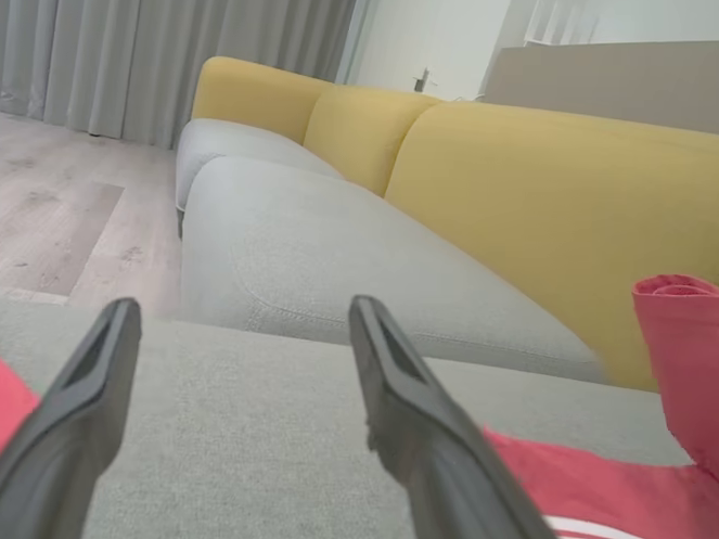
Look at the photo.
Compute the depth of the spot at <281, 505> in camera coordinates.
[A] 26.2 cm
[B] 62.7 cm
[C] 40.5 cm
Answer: [A]
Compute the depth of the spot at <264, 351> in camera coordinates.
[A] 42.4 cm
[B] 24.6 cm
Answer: [A]
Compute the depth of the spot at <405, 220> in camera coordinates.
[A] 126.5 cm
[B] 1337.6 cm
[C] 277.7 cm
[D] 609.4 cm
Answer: [A]
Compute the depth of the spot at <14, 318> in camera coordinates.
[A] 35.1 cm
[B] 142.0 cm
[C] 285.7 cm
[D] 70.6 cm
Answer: [A]
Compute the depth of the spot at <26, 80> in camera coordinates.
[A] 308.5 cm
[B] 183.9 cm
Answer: [A]
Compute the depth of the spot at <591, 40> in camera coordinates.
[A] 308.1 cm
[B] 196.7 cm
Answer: [B]
